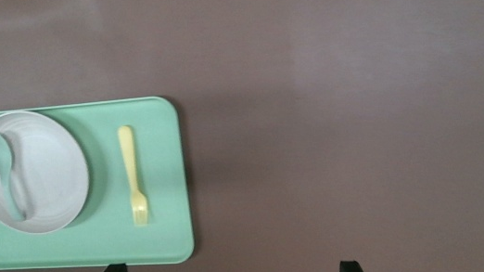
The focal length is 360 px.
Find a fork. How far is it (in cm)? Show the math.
Pixel: (139, 203)
Edges: (124, 125), (143, 225)
Span in pixels = √((143 − 124)² + (225 − 125)²) = 102 px
Real span ≈ 16.0 cm
Distance from the camera = focal length × real span / span in pixels = 360 × 16.0 / 102 = 56.5 cm
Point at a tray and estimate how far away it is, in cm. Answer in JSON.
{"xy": [102, 237], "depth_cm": 58.2}
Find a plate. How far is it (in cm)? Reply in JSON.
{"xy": [50, 174], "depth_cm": 57.4}
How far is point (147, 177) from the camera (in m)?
0.558
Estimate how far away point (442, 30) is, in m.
0.478
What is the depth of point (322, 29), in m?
0.496
